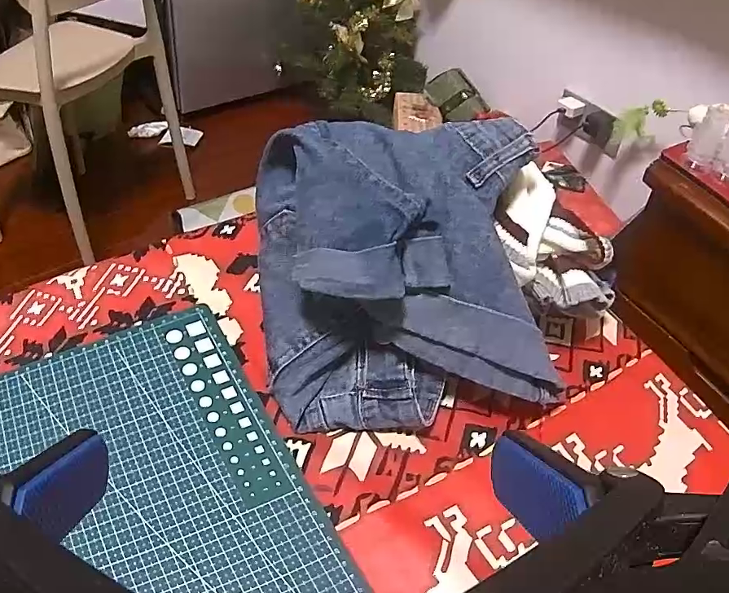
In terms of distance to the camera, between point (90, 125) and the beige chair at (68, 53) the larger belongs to point (90, 125).
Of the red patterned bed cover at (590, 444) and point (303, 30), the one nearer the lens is the red patterned bed cover at (590, 444).
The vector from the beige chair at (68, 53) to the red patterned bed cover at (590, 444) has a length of 116 centimetres.
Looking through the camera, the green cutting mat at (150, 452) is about 39 centimetres away.
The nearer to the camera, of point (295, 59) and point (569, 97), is point (569, 97).
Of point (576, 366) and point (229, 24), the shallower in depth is point (576, 366).
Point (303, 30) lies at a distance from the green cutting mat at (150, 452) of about 154 centimetres.
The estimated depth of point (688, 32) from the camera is 94 centimetres.
